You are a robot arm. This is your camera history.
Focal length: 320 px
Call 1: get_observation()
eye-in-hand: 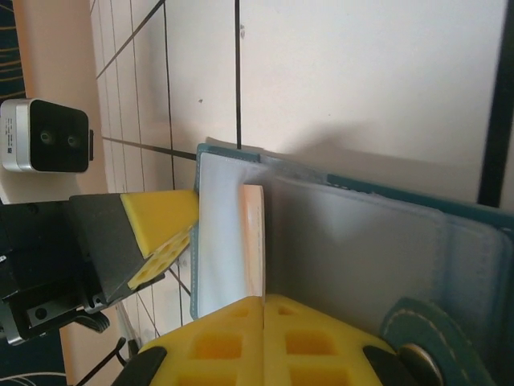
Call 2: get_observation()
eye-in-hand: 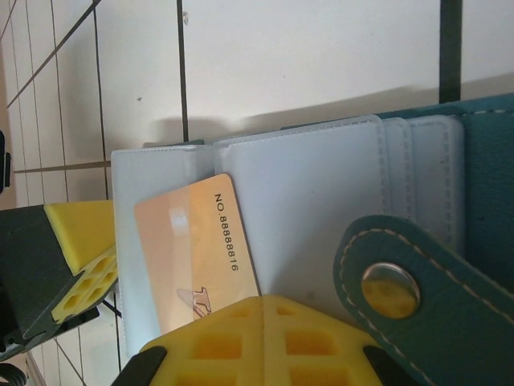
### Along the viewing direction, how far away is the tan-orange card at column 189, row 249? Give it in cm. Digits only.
11.1

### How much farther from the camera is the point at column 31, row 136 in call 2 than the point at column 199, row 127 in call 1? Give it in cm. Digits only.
19.9

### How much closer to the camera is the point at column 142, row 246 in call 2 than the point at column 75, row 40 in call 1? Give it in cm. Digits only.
43.2

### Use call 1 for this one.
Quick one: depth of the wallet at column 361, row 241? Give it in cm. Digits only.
8.1

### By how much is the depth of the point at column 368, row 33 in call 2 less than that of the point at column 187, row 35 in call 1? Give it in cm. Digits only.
10.4

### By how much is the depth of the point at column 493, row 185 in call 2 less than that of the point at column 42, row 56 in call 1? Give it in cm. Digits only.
48.8

